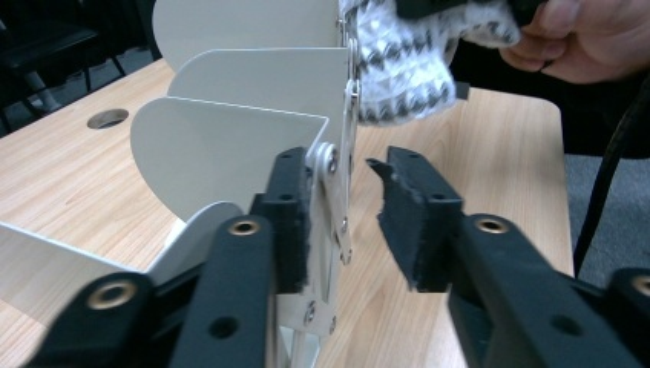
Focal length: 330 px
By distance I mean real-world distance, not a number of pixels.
Please give distance of the point at x=385, y=54 from the point at x=469, y=29. Use a full sentence.
Measured point to point, the point at x=385, y=54 and the point at x=469, y=29 are 54 millimetres apart.
how far apart the point at x=52, y=180 and the point at x=630, y=178
Use a full sentence.
The 3D distance between the point at x=52, y=180 and the point at x=630, y=178 comes to 1634 millimetres.
The point at x=630, y=178: more than 3000 millimetres from the lens or not?
No.
From the camera's viewpoint, is the point at x=336, y=342 closer in than the point at x=219, y=89?
No.
